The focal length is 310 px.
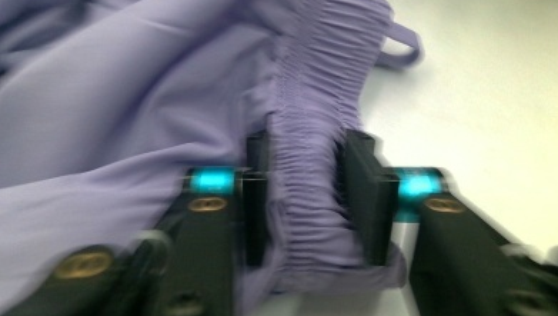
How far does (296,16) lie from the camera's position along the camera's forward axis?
15.1 centimetres

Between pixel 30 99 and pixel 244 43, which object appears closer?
pixel 30 99

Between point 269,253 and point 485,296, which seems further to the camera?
point 269,253

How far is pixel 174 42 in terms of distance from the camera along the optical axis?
140 millimetres

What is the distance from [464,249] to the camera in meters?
0.060

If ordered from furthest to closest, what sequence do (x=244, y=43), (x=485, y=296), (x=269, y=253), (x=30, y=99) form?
(x=244, y=43) → (x=30, y=99) → (x=269, y=253) → (x=485, y=296)

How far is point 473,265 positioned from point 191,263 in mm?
51

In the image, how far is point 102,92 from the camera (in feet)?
0.403

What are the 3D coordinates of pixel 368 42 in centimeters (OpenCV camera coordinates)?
(4.5, -5.7, 15.2)

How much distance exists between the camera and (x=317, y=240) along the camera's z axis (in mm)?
90

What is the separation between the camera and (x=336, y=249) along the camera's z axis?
90 millimetres

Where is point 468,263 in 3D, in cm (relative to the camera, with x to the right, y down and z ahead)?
(3.5, 1.9, 5.7)

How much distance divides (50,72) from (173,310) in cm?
12.5

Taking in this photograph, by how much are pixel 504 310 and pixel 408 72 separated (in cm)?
14.3

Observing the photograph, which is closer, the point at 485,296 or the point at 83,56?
the point at 485,296

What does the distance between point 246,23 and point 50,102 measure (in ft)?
0.307

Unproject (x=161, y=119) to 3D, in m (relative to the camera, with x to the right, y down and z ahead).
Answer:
(-0.048, -0.016, 0.127)

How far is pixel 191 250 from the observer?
0.195 ft

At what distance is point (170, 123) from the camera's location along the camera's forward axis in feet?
0.413

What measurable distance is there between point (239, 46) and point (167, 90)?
0.139ft

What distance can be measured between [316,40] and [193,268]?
0.409ft

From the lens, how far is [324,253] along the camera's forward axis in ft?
0.291

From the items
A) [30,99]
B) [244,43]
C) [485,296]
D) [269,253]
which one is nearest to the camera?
[485,296]
